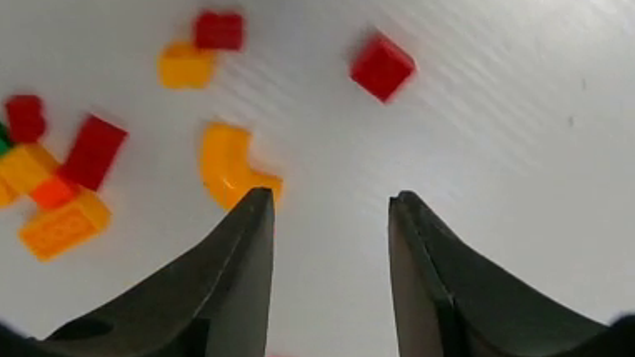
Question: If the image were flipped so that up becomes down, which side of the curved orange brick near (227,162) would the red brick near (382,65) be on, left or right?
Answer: right

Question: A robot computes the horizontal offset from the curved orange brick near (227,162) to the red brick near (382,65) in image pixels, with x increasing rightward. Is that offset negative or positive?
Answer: positive

